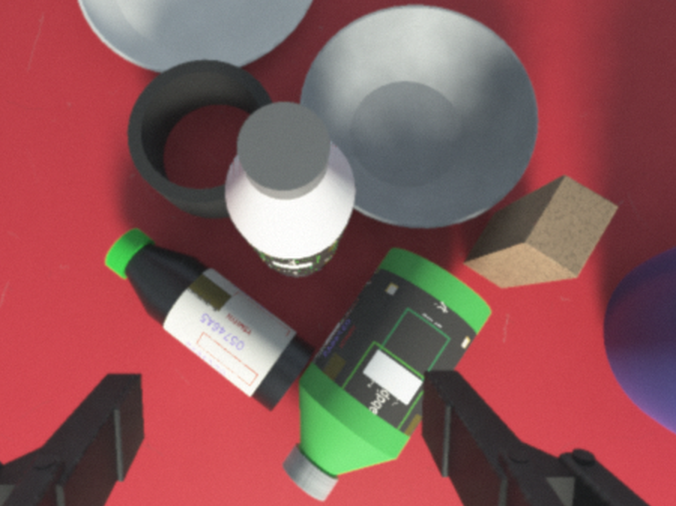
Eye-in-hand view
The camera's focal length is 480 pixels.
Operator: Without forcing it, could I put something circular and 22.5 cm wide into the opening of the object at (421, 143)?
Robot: no
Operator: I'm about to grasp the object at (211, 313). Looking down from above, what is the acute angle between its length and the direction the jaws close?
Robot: 37°
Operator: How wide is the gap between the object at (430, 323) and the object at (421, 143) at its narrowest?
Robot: 1.4 cm
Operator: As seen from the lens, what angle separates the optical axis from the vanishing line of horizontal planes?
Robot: 82°
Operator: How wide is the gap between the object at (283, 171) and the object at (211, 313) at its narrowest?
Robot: 2.3 cm
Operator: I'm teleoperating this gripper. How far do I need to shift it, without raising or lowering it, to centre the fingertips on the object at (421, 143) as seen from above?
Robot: 17.2 cm
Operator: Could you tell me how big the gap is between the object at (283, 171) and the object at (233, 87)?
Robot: 0.7 cm
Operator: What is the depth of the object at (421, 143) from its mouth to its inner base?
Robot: 3.6 cm
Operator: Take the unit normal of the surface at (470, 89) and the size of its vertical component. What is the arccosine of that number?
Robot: 43°
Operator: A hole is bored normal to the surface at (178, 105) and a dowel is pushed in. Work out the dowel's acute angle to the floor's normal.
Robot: 90°
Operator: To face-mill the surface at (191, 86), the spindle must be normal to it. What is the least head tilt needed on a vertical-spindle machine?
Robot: 90°
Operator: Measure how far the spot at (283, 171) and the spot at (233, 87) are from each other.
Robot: 18.2 cm
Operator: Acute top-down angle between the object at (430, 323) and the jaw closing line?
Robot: 54°
